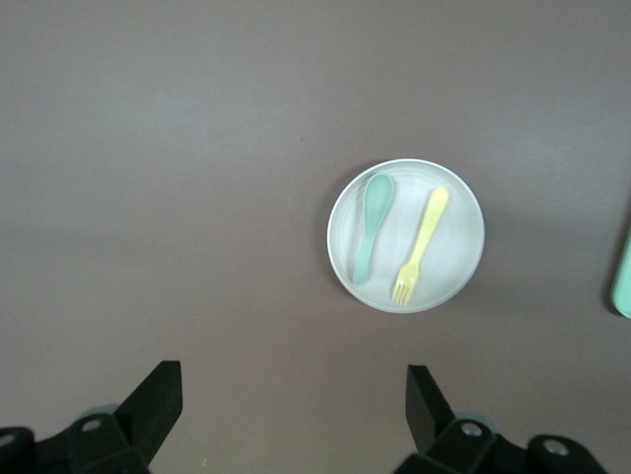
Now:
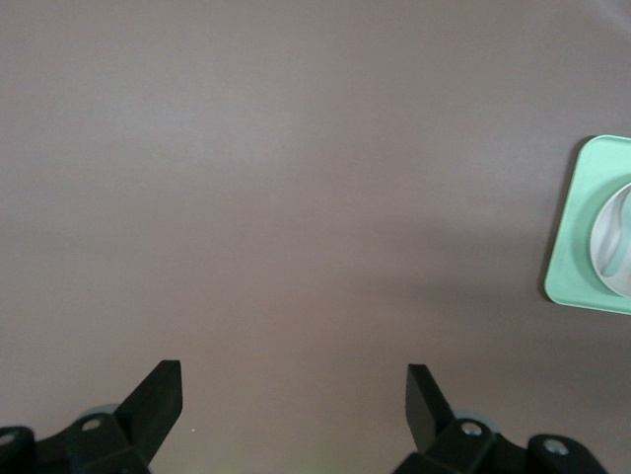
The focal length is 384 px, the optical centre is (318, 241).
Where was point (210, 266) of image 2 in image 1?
[219, 275]
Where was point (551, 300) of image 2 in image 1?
[620, 313]
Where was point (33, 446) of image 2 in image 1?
on the gripper
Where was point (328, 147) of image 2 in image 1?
[357, 135]
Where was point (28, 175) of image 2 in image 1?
[5, 172]
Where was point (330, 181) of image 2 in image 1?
[359, 175]
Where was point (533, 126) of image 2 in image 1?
[605, 107]
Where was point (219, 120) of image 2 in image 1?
[226, 105]
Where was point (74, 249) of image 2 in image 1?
[62, 257]
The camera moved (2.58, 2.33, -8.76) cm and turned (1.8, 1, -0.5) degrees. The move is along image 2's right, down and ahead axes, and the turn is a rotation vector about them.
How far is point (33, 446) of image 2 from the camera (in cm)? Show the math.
Match in image 1: it moves with the camera, so can't triangulate
Depth by eye ≈ 10.0 cm
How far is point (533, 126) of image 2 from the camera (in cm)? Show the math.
Match in image 1: (605, 107)
Lens distortion: small
With the camera's turn undone = (605, 107) rotated by (-1.8, -1, 0.5) degrees = (593, 124)
Shift in x = 593 - 533 = 60 px
Pixels from centre = 593 - 318 = 275 px
Depth = (focal length * move right - pixels from centre * move ahead) / shift = (384 * 2.58 - 275 * (-8.76)) / 60 = (990.72 - (-2409)) / 60 = 3399.72 / 60 = 56.7 cm
